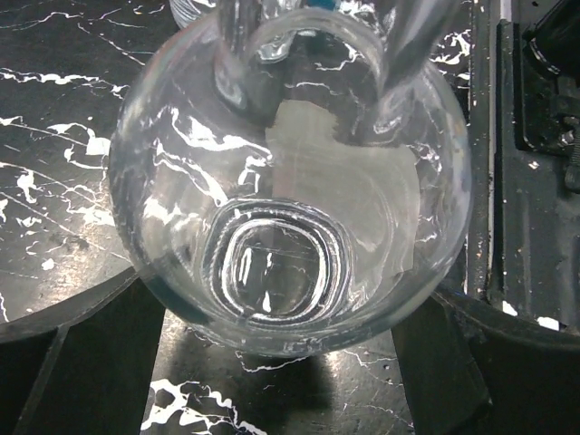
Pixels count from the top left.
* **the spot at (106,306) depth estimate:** 8.9 cm.
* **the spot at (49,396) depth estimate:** 6.7 cm.
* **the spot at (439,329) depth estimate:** 9.5 cm.
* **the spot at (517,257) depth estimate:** 24.6 cm.
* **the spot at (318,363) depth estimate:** 20.7 cm.
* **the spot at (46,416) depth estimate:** 7.0 cm.
